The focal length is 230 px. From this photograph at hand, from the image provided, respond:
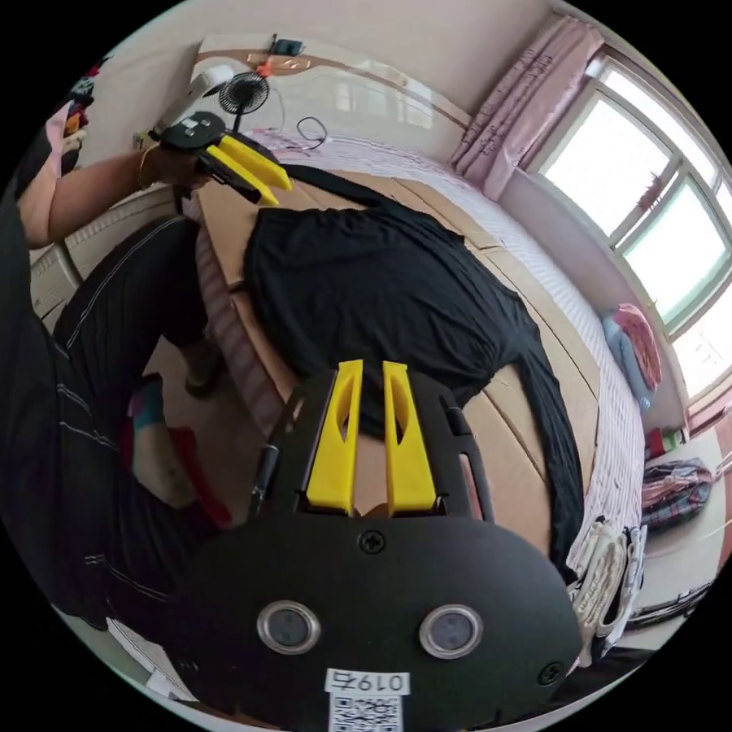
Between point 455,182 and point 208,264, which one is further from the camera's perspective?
point 455,182

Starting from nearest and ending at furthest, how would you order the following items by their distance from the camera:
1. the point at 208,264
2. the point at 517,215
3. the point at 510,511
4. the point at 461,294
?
the point at 510,511, the point at 208,264, the point at 461,294, the point at 517,215

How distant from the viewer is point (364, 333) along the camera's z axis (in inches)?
18.10

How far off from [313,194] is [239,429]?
1.146 metres

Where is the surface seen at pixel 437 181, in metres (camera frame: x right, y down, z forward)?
(0.602, -1.570, 1.540)

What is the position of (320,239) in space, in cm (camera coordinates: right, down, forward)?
(-12.2, -33.4, 55.0)

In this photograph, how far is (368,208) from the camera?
752 mm

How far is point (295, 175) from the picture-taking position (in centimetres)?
72.9

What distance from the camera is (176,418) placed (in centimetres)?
98.5

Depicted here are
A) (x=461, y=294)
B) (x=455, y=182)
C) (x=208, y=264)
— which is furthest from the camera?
(x=455, y=182)

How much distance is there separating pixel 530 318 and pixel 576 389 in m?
0.357

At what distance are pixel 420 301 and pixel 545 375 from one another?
503 millimetres

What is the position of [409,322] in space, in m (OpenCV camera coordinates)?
(0.100, -0.100, 0.515)

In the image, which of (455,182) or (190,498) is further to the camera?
(455,182)

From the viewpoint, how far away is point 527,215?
202.9 centimetres

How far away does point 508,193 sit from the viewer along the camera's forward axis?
205.0 centimetres

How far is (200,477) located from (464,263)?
1509 millimetres

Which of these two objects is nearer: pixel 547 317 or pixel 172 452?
pixel 172 452

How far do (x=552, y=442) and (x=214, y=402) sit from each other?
1487 millimetres

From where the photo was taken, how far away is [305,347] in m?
0.404

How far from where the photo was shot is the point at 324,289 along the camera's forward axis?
481mm

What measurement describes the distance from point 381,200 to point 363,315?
671mm

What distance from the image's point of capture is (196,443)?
974mm
